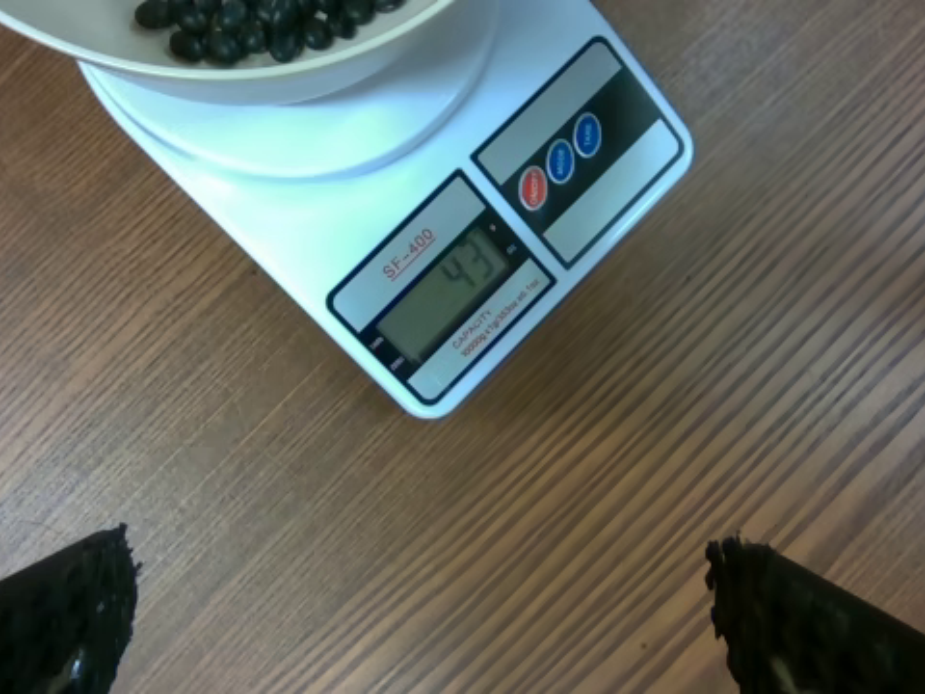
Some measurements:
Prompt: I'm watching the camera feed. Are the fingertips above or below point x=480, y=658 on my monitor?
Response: Above

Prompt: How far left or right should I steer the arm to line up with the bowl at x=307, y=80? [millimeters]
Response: 30 mm to the left

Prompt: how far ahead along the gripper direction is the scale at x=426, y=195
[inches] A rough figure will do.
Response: Roughly 6 in

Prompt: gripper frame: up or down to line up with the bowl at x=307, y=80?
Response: Up

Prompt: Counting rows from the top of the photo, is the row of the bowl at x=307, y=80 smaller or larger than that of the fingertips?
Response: Smaller

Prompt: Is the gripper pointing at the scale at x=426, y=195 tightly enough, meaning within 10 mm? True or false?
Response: False

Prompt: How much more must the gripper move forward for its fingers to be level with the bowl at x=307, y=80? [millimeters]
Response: Roughly 87 mm

